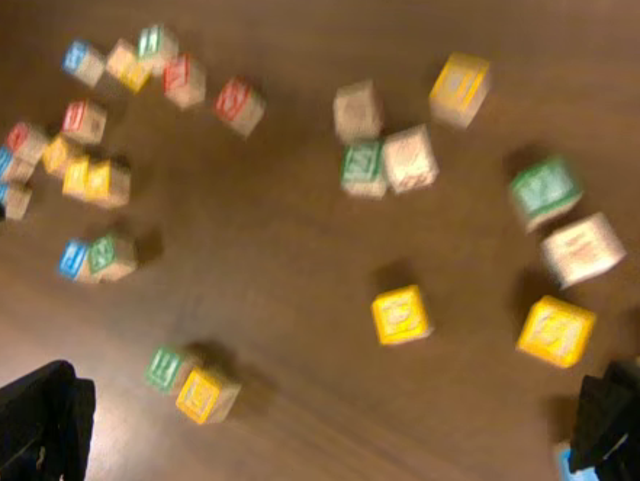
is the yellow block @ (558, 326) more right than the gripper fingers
Yes

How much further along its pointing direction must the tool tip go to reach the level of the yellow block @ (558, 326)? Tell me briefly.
Around 163 millimeters forward.

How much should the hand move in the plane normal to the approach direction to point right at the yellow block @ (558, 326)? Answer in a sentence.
Move the gripper 150 millimeters right and 108 millimeters down.

